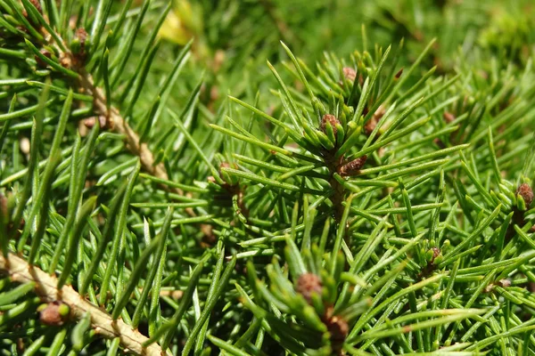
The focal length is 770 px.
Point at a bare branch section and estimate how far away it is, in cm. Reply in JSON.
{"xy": [123, 129], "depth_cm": 12.4}
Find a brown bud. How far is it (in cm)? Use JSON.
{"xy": [79, 45], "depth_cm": 11.7}
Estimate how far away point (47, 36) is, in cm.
11.7
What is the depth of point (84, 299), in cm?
9.9
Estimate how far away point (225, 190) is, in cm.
11.4
